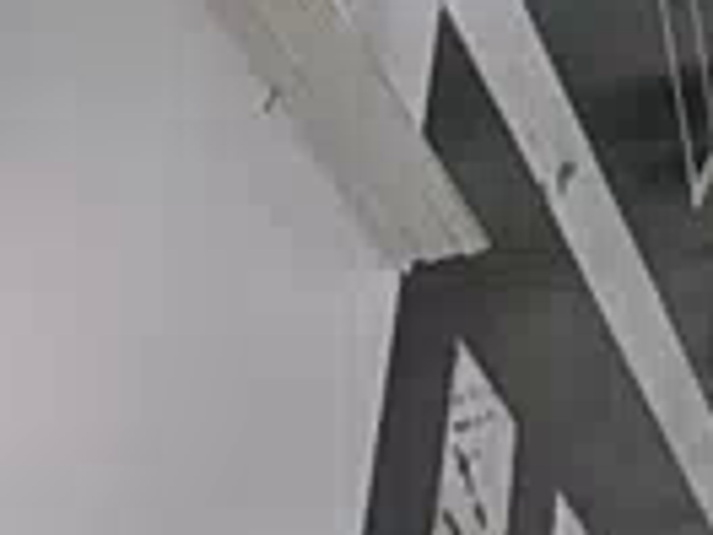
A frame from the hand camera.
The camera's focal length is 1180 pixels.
Q: What's the depth to the surface at (213, 251)?
A: ~458 millimeters
Q: How far away from the viewer does the surface at (667, 489) sit?
A: ~4531 millimeters
Q: nearer the camera? the surface at (240, 170) or the surface at (645, 148)
A: the surface at (240, 170)
Q: Could you work out the distance between the surface at (29, 62) and the surface at (645, 148)?
A: ~4934 millimeters
Q: Ranking the surface at (261, 386) and the surface at (29, 62) by distance from the camera, which comes out farther?
A: the surface at (261, 386)
